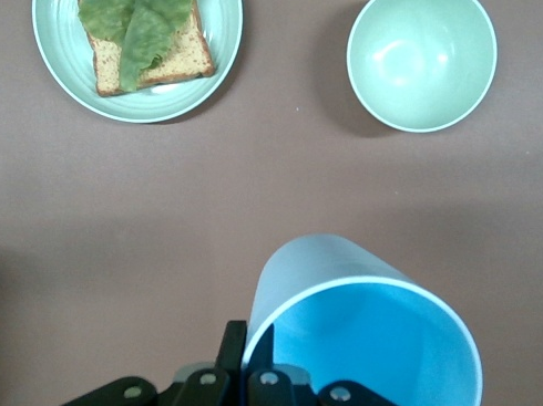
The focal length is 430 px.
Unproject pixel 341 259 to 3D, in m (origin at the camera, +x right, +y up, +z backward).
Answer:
(0.026, -0.021, -0.158)

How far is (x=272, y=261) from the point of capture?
19.9cm

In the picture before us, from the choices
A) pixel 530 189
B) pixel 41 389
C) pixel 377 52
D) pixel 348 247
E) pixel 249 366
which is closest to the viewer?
pixel 249 366

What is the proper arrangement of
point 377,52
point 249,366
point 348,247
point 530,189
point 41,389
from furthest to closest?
point 41,389, point 530,189, point 377,52, point 348,247, point 249,366

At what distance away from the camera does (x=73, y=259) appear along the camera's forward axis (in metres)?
0.459

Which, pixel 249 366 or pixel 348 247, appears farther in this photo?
pixel 348 247

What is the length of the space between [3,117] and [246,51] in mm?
258

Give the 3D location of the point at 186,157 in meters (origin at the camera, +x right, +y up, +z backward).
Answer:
(-0.087, 0.047, -0.444)

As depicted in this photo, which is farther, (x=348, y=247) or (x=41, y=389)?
(x=41, y=389)

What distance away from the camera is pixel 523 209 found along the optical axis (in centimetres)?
44.9

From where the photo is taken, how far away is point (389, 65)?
420 mm

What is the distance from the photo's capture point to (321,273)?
0.464 ft

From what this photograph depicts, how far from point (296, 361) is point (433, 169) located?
1.008 ft

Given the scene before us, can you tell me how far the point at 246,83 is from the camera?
1.420 feet

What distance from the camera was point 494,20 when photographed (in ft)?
1.388

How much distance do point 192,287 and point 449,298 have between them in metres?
0.279

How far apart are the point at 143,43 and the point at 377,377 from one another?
34.2 centimetres

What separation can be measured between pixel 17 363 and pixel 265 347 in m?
0.456

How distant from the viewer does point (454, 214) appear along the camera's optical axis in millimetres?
451

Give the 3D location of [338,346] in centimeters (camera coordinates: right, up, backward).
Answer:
(3.3, -7.0, -20.9)

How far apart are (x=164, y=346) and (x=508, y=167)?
1.361 ft

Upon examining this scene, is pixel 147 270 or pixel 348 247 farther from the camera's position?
pixel 147 270

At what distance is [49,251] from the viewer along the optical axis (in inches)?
18.04
